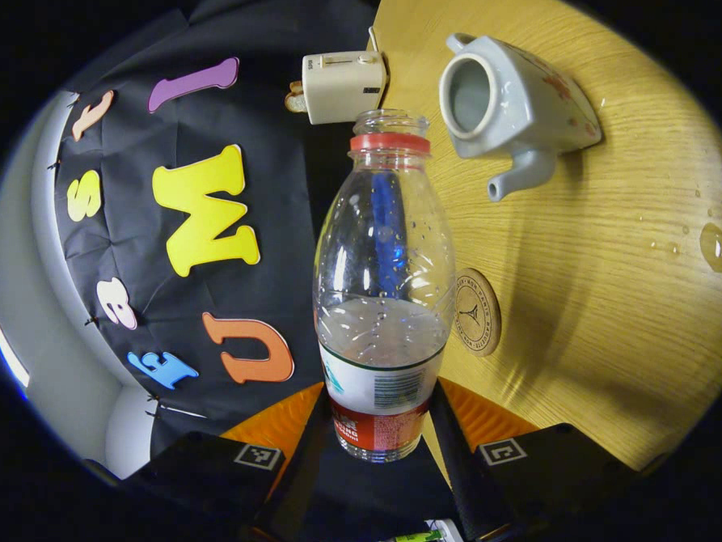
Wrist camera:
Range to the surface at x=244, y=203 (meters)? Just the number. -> 0.579
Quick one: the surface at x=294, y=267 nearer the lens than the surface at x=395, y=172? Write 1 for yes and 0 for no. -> 0
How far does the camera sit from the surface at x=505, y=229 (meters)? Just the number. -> 0.183
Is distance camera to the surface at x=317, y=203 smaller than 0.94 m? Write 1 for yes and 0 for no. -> 1
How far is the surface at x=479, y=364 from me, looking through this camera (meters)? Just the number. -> 0.246
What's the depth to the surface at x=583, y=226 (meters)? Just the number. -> 0.102
